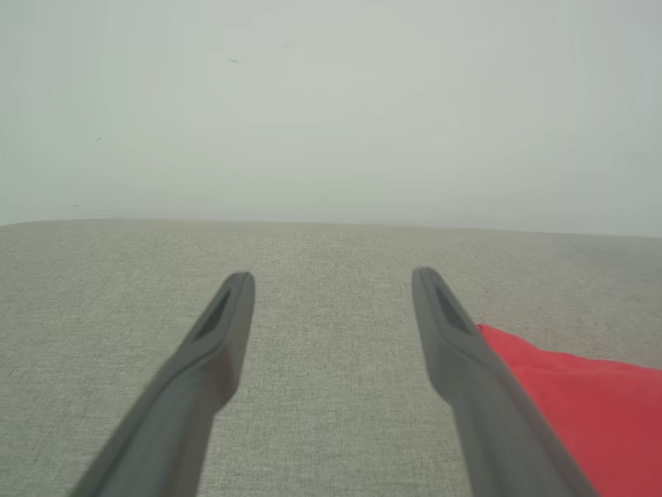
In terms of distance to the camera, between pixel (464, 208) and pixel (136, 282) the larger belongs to pixel (464, 208).
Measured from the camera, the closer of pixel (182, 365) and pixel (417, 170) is pixel (182, 365).
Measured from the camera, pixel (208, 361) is 77mm away.
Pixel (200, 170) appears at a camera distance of 638mm.
